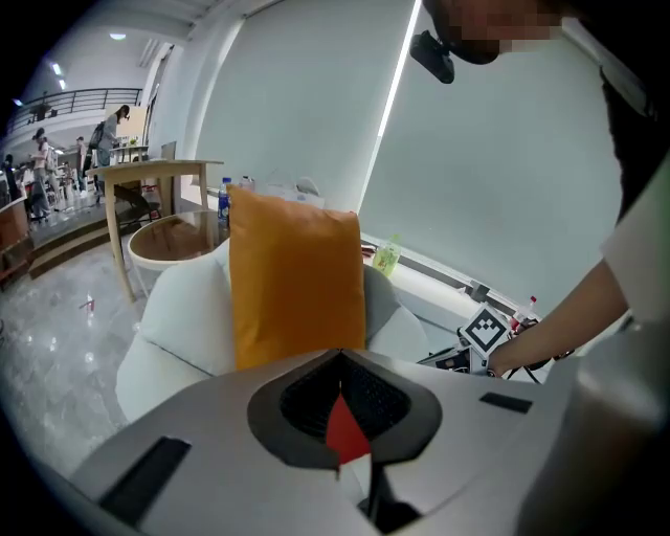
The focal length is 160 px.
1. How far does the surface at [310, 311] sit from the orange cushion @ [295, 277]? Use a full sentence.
The straight-line distance between the orange cushion @ [295, 277] and the surface at [310, 311] is 84 mm.
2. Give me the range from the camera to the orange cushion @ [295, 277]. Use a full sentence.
The distance from the camera to the orange cushion @ [295, 277] comes out to 329 mm.
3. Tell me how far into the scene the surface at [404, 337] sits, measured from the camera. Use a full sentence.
Looking through the camera, the surface at [404, 337] is about 542 mm away.
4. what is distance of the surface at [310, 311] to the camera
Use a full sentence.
In this image, the depth of the surface at [310, 311] is roughly 349 mm.
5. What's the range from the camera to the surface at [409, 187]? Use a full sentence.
The scene depth at the surface at [409, 187] is 677 mm.
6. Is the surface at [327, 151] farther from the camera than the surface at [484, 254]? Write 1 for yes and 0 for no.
1
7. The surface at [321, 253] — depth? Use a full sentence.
From the lens, the surface at [321, 253] is about 370 mm away.
